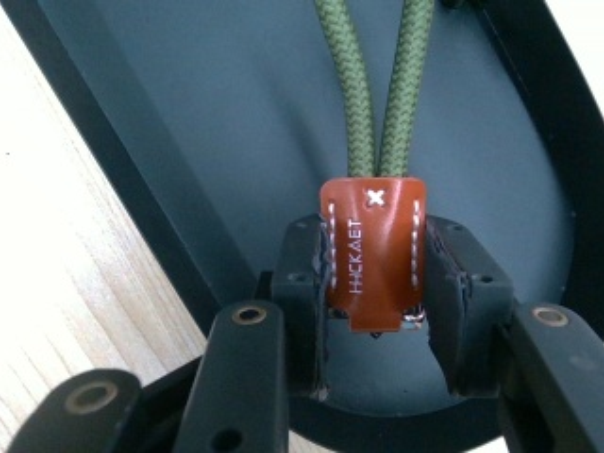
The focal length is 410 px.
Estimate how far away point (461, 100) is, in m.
0.167
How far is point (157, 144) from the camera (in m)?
0.156
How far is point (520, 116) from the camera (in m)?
0.169
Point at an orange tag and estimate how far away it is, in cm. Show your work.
Location: (370, 206)
Edges: (373, 178), (373, 331)
Apparent size = 331 - 178 = 153 px
Physical size ≈ 3.7 cm
Distance from the camera = focal length · physical size / apparent size = 410 · 3.7 / 153 = 9.9 cm
